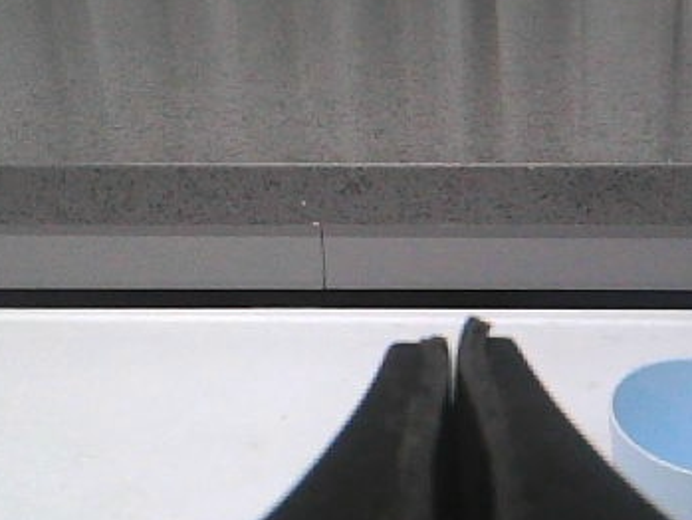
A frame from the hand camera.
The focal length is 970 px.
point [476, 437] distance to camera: 9.7 centimetres.
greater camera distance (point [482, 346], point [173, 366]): Point [173, 366].
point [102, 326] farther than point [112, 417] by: 8.5 centimetres.
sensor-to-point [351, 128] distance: 63.0 centimetres.
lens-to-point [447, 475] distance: 10.5 centimetres.
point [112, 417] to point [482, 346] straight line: 42.2 centimetres.
